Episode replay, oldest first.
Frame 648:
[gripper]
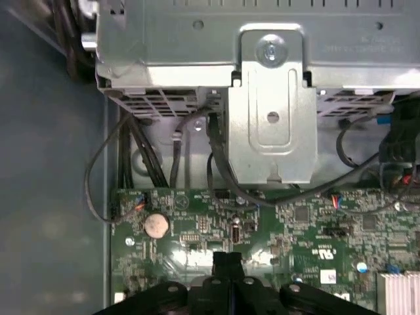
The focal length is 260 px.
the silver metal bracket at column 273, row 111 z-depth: 14.1 cm
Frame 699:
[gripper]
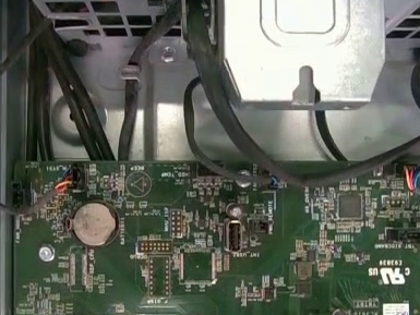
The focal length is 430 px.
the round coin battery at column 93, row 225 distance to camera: 19.8 cm
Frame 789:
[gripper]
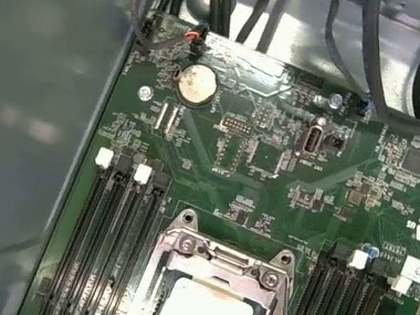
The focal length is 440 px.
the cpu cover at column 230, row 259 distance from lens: 22.3 cm
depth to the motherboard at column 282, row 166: 23.5 cm
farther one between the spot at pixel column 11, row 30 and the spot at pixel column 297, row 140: The spot at pixel column 297, row 140
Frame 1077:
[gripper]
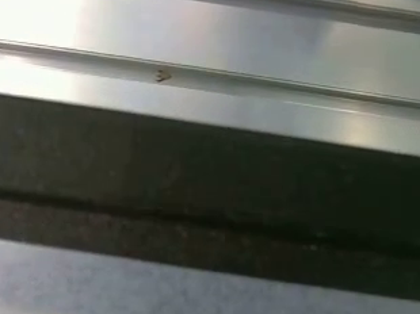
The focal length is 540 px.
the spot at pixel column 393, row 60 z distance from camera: 24.9 cm
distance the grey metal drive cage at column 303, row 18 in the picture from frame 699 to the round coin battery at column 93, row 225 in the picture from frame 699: 12.7 cm
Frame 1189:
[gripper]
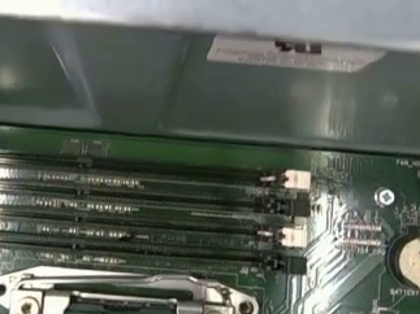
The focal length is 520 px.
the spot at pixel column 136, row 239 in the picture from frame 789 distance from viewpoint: 22.4 cm
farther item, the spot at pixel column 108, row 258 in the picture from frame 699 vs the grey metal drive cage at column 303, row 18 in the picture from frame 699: The spot at pixel column 108, row 258 in the picture from frame 699
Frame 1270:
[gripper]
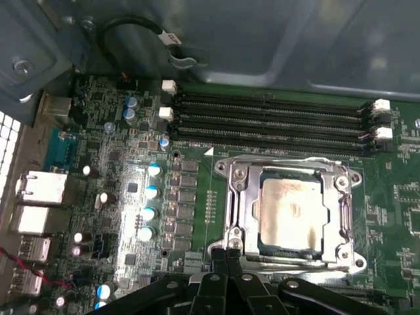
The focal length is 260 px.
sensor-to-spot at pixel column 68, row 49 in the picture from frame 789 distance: 16.3 cm
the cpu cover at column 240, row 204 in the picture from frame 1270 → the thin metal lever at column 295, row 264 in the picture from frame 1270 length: 5.1 cm
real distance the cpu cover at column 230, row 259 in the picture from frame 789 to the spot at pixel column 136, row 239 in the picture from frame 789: 5.0 cm
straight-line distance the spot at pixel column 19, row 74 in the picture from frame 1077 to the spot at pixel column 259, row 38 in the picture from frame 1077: 10.4 cm
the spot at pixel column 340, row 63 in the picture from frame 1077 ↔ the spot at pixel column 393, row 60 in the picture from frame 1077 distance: 2.3 cm
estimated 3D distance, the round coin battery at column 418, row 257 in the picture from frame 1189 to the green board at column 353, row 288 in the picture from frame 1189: 2.7 cm
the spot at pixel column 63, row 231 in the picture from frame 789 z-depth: 22.6 cm
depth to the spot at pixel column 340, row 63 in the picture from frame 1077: 24.6 cm
